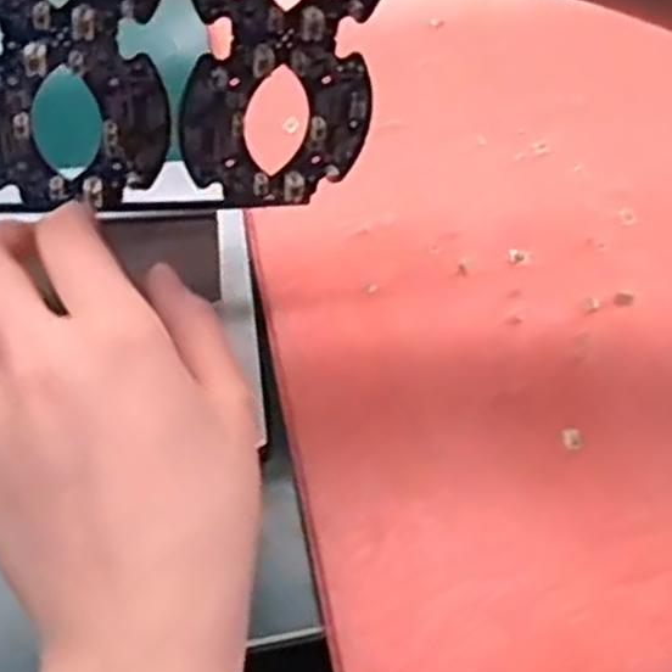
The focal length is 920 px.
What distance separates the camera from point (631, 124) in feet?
1.46

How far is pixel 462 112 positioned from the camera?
17.38 inches

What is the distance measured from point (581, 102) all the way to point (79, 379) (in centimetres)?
30.9

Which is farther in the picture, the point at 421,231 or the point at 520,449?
the point at 421,231

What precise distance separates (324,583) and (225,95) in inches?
6.83

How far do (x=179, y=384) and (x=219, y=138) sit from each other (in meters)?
0.09

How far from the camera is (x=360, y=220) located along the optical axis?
40.5cm

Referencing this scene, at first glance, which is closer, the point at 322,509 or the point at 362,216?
the point at 322,509

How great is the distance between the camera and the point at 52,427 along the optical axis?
0.25m

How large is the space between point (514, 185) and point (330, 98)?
14.5 centimetres

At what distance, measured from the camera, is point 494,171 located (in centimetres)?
42.9

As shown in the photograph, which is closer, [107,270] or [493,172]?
[107,270]

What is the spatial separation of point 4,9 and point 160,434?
134 millimetres

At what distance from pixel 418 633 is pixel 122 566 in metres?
0.13

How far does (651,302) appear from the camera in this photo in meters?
0.40

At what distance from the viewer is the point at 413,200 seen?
413mm

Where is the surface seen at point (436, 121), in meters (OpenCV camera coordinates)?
(0.049, -0.105, 0.438)

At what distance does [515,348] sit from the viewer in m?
0.38

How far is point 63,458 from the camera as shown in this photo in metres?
0.25

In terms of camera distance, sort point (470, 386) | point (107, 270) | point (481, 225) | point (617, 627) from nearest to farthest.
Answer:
point (107, 270) < point (617, 627) < point (470, 386) < point (481, 225)

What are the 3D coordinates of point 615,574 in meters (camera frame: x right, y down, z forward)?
(0.100, 0.084, 0.348)

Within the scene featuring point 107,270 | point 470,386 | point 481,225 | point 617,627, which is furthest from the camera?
point 481,225

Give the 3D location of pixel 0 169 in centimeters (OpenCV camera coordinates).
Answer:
(-11.4, -5.7, 30.4)
